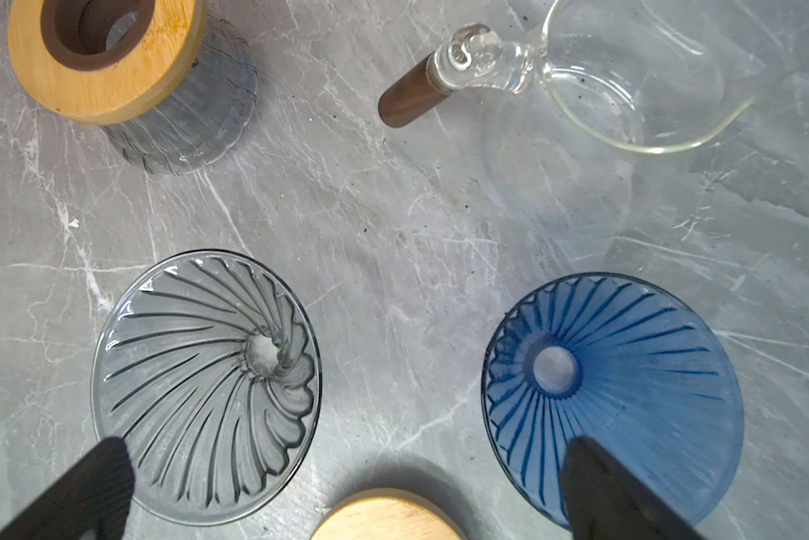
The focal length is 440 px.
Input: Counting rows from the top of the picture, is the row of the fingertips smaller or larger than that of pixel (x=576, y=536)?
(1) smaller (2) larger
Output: (1)
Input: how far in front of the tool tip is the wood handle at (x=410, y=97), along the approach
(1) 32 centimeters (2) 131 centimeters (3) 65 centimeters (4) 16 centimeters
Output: (4)
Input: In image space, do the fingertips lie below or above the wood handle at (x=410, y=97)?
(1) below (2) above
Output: (1)
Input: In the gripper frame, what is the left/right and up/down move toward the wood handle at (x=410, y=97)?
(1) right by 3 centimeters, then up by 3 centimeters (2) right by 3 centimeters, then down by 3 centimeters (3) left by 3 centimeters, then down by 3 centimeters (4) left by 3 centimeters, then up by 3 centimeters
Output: (1)
